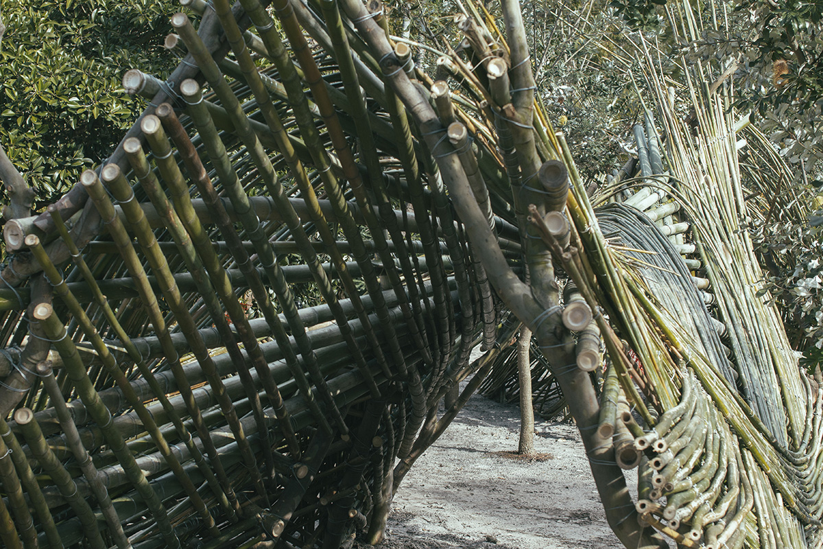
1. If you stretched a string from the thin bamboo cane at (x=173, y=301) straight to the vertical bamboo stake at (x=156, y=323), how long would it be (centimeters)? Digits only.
14.7
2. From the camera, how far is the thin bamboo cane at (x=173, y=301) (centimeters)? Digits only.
485.1
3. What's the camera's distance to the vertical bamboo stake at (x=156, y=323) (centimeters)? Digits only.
479.6
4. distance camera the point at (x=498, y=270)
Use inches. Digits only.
197.3
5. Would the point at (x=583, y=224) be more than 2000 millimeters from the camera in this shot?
yes
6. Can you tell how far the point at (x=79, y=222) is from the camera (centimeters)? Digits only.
457.5
